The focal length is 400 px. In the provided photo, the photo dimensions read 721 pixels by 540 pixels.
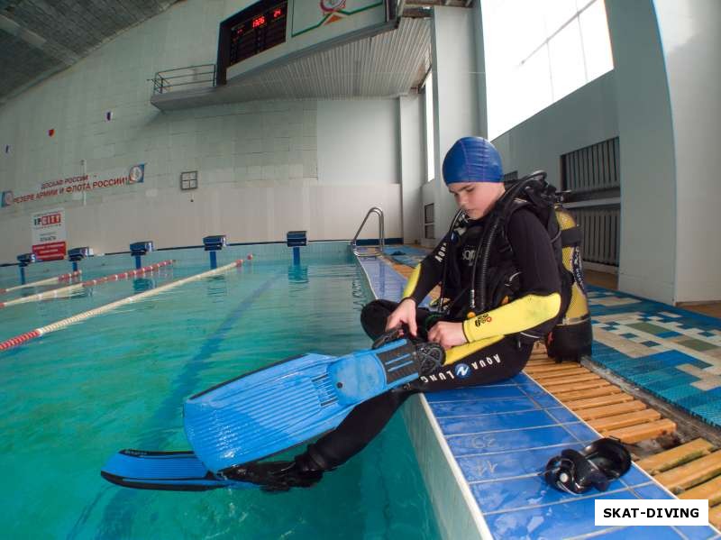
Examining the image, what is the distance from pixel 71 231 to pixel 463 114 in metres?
12.9

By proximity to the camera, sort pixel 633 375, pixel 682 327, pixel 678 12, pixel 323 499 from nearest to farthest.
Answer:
pixel 323 499
pixel 633 375
pixel 682 327
pixel 678 12

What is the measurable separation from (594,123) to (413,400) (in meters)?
4.48

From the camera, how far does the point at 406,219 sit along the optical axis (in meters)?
12.7

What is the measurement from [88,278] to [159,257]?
305 cm

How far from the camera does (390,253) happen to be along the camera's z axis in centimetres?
846

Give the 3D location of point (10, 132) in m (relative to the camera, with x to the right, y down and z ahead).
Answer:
(-12.75, -5.02, 14.59)

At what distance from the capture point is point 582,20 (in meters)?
4.72

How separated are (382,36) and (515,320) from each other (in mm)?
9040

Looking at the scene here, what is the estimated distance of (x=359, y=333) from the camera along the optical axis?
342 centimetres

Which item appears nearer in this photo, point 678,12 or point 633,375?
point 633,375

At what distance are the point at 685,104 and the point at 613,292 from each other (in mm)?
1526

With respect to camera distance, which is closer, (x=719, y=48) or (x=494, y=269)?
(x=494, y=269)

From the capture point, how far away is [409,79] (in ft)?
36.4

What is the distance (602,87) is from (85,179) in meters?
14.6

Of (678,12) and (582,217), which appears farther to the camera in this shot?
(582,217)

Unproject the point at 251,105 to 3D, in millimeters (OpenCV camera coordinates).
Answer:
(-3331, -5031, 12281)

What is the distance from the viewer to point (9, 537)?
1.23 m

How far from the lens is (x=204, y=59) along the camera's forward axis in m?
11.9

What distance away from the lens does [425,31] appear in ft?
28.2

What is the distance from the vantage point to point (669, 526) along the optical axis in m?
0.82

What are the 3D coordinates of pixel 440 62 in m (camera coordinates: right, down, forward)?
(1.47, -3.82, 7.38)

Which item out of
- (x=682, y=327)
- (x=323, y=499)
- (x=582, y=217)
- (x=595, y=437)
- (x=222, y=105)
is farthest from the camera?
(x=222, y=105)
